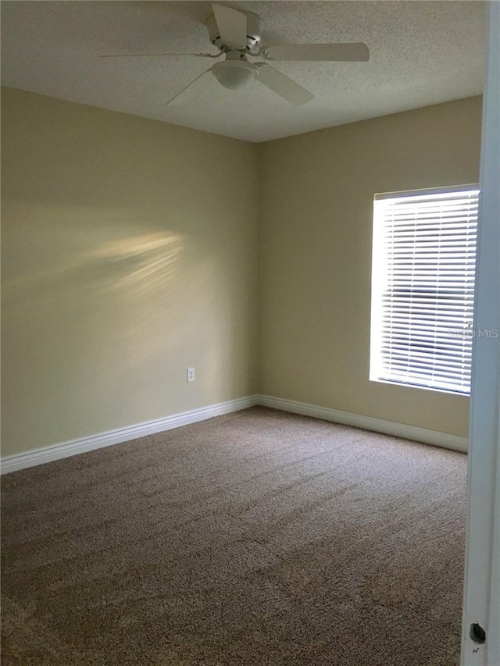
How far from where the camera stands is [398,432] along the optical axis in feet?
13.5

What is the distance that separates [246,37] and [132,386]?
2600mm

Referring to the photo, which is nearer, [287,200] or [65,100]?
[65,100]

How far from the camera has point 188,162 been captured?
430cm

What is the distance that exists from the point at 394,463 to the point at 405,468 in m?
0.10

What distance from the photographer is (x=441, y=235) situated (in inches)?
150

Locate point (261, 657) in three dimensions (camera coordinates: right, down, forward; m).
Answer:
(0.04, 1.12, 1.81)

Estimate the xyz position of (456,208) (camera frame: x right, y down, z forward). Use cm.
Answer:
(146, -88, 371)

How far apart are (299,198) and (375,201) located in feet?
2.44

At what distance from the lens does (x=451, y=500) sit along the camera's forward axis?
9.85ft

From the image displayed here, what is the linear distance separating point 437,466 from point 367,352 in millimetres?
1087

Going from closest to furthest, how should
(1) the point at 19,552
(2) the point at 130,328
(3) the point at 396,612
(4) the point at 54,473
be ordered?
1. (3) the point at 396,612
2. (1) the point at 19,552
3. (4) the point at 54,473
4. (2) the point at 130,328

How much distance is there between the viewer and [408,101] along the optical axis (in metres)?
3.59

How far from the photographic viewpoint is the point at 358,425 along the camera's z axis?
4344 mm

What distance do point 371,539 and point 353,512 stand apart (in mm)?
284

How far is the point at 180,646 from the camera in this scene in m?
1.86

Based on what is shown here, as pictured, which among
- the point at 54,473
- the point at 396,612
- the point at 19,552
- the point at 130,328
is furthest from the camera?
the point at 130,328

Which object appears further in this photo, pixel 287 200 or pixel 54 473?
pixel 287 200

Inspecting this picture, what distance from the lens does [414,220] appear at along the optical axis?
13.0 ft

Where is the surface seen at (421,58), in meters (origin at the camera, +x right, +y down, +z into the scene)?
(0.91, -1.45, 2.78)

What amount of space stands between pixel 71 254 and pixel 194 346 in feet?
4.38

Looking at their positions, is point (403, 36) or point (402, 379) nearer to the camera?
point (403, 36)

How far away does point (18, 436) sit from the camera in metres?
3.43
